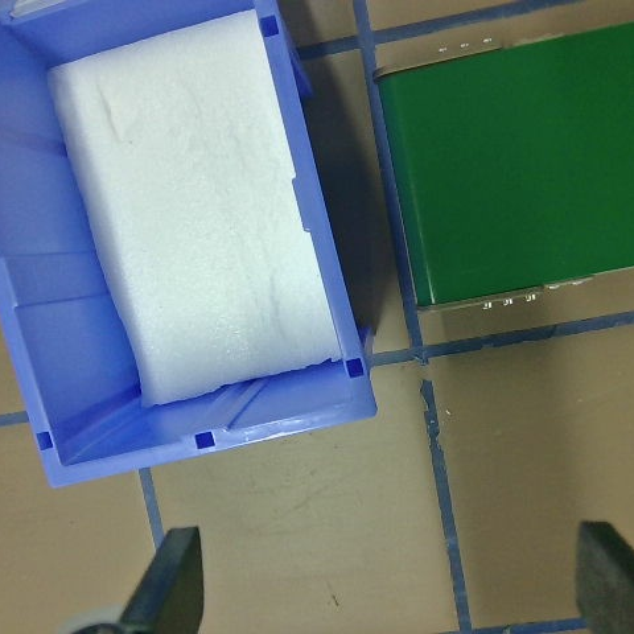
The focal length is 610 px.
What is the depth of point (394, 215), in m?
0.466
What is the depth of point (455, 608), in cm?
49.9
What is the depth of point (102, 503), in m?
0.513
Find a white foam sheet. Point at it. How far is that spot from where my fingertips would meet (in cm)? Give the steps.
Where the fingertips would meet: at (383, 539), depth ≈ 16.0 cm
White foam sheet: at (169, 115), depth ≈ 43.9 cm
Ahead = object depth - fingertip depth = 43.9 - 16.0 = 27.9 cm
Right of the fingertips ≈ -13.2 cm
Down from the fingertips ≈ -20.3 cm
Straight-line distance = √(ahead² + right² + down²) = √(27.9² + (-13.2)² + (-20.3)²) = 36.9 cm
